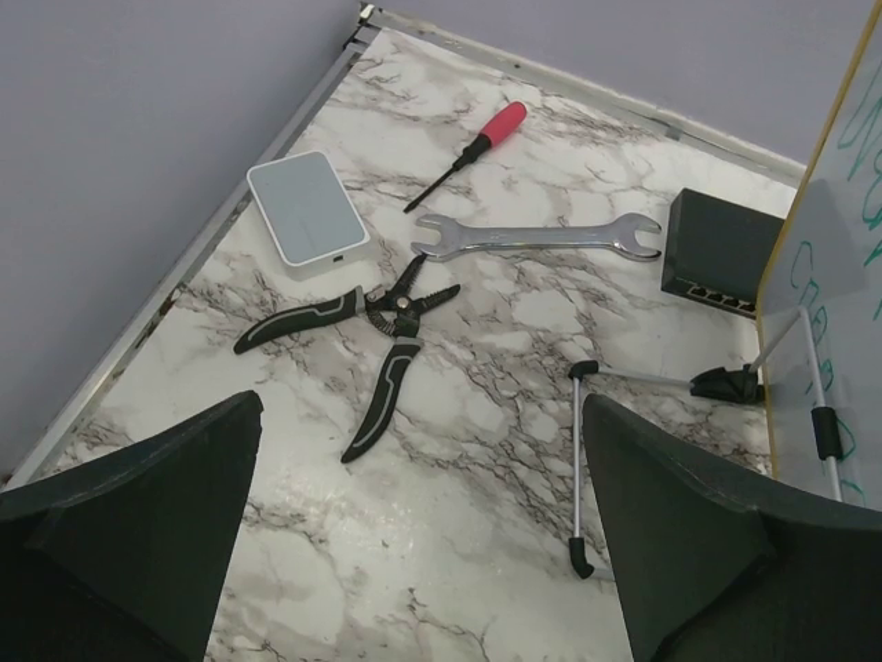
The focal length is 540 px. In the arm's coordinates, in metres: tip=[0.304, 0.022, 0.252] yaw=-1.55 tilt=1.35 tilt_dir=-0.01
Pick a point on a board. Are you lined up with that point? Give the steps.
Board: pixel (824, 265)
Where the gripper would land if lowered straight down: (386, 526)
Offset right in the image ~ 0.242 m
Offset up in the image ~ 0.129 m
Image right, in the arm's axes = (cos(yaw), sin(yaw)) = (cos(-1.55), sin(-1.55)) = (0.021, -1.000)
Image up, in the arm's axes = (-sin(yaw), cos(yaw)) = (1.000, 0.021)
Move = offset right * image right + offset up * image up = 0.242 * (0.021, -1.000) + 0.129 * (1.000, 0.021) = (0.134, -0.239) m
New position = tip + move = (0.304, 0.022) + (0.134, -0.239) = (0.438, -0.217) m
Length of the move = sqrt(0.134**2 + (-0.239)**2) = 0.274 m
Lined up (within 0.02 m)? 0.274 >= 0.02, so no
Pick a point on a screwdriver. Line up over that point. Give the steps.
Screwdriver: pixel (500, 127)
Where the gripper would land if lowered straight down: (386, 526)
Offset right in the image ~ 0.086 m
Offset up in the image ~ 0.353 m
Image right, in the arm's axes = (cos(yaw), sin(yaw)) = (cos(-1.55), sin(-1.55)) = (0.021, -1.000)
Image up, in the arm's axes = (-sin(yaw), cos(yaw)) = (1.000, 0.021)
Move = offset right * image right + offset up * image up = 0.086 * (0.021, -1.000) + 0.353 * (1.000, 0.021) = (0.355, -0.079) m
New position = tip + move = (0.304, 0.022) + (0.355, -0.079) = (0.659, -0.057) m
Length of the move = sqrt(0.355**2 + (-0.079)**2) = 0.364 m
Already lined up (within 0.02 m)? 0.364 >= 0.02, so no
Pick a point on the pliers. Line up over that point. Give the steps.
Pliers: pixel (393, 299)
Where the gripper would land if lowered straight down: (386, 526)
Offset right in the image ~ -0.004 m
Offset up in the image ~ 0.167 m
Image right, in the arm's axes = (cos(yaw), sin(yaw)) = (cos(-1.55), sin(-1.55)) = (0.021, -1.000)
Image up, in the arm's axes = (-sin(yaw), cos(yaw)) = (1.000, 0.021)
Move = offset right * image right + offset up * image up = -0.004 * (0.021, -1.000) + 0.167 * (1.000, 0.021) = (0.167, 0.008) m
New position = tip + move = (0.304, 0.022) + (0.167, 0.008) = (0.471, 0.030) m
Length of the move = sqrt(0.167**2 + 0.008**2) = 0.167 m
Already lined up (within 0.02 m)? 0.167 >= 0.02, so no
